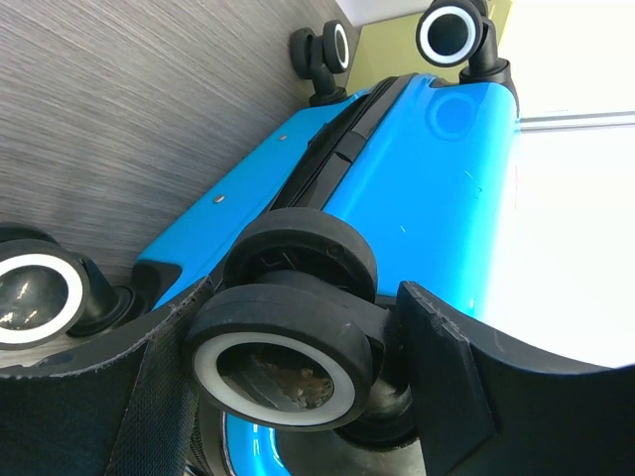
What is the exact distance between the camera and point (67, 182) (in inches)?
9.56

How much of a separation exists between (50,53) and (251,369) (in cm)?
23.4

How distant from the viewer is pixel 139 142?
28.3cm

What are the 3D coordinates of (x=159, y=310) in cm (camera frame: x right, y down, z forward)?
(-4.4, 2.0, 10.8)

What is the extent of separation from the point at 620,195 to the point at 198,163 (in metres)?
0.723

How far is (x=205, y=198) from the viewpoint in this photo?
0.326 metres

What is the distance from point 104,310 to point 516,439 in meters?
0.224

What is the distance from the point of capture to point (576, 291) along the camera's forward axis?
687 mm

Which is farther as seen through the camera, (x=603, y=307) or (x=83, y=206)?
(x=603, y=307)

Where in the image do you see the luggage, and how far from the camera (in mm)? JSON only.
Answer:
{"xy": [417, 178], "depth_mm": 256}

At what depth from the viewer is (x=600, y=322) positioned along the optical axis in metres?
0.664

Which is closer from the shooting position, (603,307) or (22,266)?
(22,266)

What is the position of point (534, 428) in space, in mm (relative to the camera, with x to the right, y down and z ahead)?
(35, 31, 63)

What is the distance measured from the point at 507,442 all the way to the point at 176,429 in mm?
82

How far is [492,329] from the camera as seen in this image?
0.318 ft

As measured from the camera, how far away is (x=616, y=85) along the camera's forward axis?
62.0cm

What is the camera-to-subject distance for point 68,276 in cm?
19.3

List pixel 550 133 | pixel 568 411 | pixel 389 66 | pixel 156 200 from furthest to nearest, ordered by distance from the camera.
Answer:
pixel 550 133, pixel 389 66, pixel 156 200, pixel 568 411
